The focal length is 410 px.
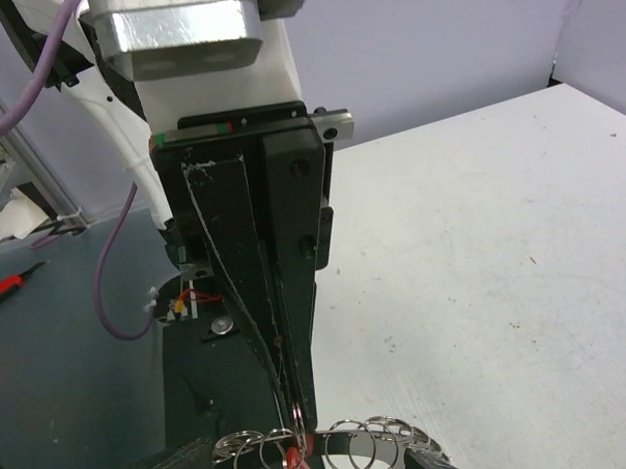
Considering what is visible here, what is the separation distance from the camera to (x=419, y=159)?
73.4cm

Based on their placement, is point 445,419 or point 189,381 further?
point 189,381

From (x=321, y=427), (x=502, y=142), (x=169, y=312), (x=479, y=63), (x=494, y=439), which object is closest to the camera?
(x=494, y=439)

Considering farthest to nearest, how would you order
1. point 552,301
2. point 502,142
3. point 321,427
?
point 502,142
point 552,301
point 321,427

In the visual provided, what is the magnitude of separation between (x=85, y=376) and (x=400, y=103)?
2.362 ft

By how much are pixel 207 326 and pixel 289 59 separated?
18.29 inches

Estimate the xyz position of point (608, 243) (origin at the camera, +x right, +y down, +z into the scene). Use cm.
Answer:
(38.9, 1.2, 53.6)

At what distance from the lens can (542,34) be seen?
0.811 meters

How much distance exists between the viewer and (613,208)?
1.888 feet

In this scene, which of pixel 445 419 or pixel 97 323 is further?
pixel 97 323

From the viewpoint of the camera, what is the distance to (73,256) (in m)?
0.719

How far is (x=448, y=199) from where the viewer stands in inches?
25.63

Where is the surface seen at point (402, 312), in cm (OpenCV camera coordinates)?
(11.4, 9.9, 52.0)

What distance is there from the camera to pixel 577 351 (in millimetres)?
445

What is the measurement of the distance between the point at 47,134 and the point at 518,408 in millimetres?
780

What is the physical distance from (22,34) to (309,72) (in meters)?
0.450

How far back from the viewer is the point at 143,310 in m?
0.597

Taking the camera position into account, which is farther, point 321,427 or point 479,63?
point 479,63

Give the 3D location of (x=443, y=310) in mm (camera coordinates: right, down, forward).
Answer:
(163, 95, 511)

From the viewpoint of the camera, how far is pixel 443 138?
0.770 metres

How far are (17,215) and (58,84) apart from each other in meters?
0.551

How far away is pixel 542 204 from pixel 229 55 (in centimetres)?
61.5

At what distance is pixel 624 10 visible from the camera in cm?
70.6
